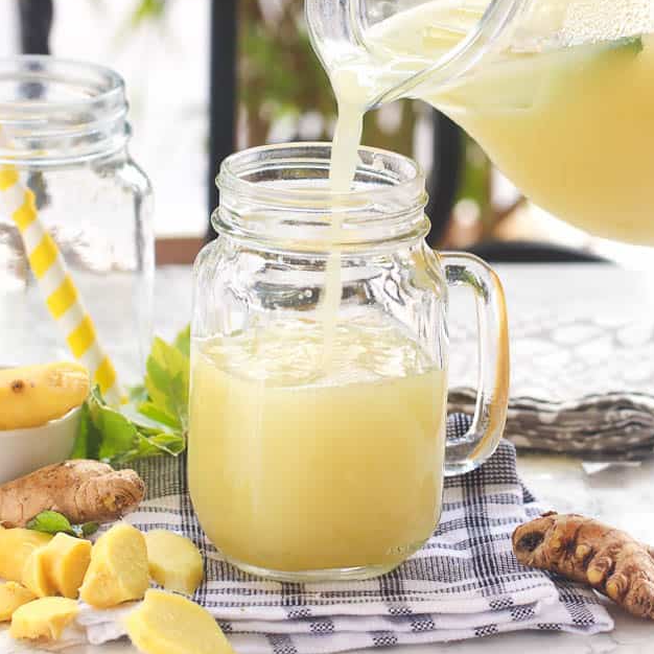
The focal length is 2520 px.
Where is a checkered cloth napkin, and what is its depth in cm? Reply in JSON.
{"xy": [393, 601], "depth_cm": 77.4}
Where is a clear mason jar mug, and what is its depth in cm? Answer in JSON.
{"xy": [324, 374], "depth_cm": 79.0}
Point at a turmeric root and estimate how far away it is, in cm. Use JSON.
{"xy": [603, 563], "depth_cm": 77.9}
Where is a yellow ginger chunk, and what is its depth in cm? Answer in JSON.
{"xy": [28, 394], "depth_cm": 82.8}
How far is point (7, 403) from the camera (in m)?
0.827
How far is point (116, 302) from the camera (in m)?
0.967
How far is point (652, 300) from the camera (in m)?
1.096
